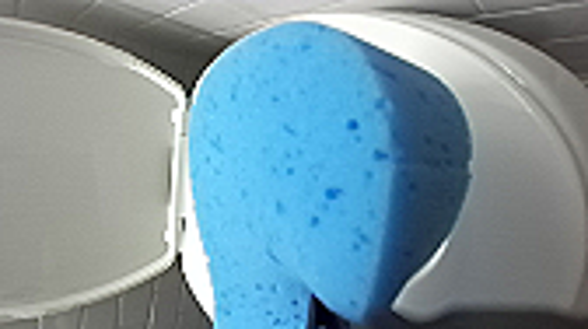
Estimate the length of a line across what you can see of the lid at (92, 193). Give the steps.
Physical span ≈ 35.3 cm
Edges: (92, 43), (92, 299)
Span in the image = 299 − 43 = 256 px
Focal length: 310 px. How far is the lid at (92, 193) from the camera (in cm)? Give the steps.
Depth = focal length × physical span / span in the image = 310 × 35.3 / 256 = 42.7 cm
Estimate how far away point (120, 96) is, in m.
0.448
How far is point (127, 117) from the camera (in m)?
0.455
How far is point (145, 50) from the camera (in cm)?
69.0
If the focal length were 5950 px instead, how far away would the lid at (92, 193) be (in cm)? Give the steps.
Depth = focal length × physical span / span in the image = 5950 × 35.3 / 256 = 820.4 cm
